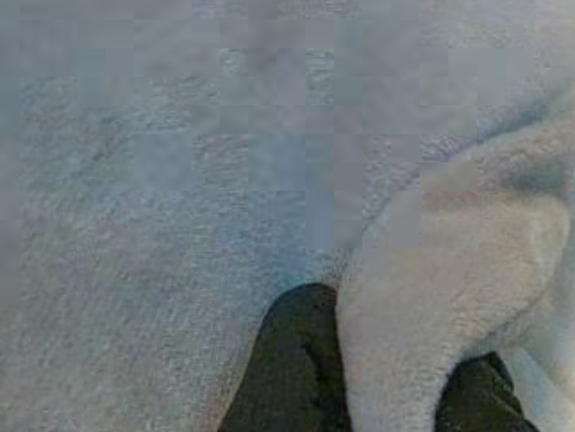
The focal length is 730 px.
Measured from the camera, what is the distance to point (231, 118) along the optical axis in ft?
0.33

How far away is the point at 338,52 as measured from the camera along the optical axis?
106mm

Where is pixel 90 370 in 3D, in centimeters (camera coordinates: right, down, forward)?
(-2.3, 1.8, 8.5)

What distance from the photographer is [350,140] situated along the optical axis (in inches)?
4.02

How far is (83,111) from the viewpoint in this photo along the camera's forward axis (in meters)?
0.09

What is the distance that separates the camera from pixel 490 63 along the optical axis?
0.11m

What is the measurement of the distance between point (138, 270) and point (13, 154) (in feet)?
0.07

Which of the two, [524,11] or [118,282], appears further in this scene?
[524,11]

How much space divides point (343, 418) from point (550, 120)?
2.36 inches

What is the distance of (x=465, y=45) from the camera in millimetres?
108

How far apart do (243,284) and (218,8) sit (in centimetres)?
4.0

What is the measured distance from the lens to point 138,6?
0.331 ft

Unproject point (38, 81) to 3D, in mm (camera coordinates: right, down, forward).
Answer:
(-31, -17, 94)

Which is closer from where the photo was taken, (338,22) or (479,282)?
(479,282)

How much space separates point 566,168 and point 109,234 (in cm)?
6.3

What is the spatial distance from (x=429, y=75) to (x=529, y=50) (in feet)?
0.06

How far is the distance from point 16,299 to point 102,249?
0.01 metres

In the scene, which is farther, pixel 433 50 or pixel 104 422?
pixel 433 50

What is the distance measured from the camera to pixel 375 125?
0.338 feet

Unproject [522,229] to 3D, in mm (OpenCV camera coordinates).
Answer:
(29, 2, 88)

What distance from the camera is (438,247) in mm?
86
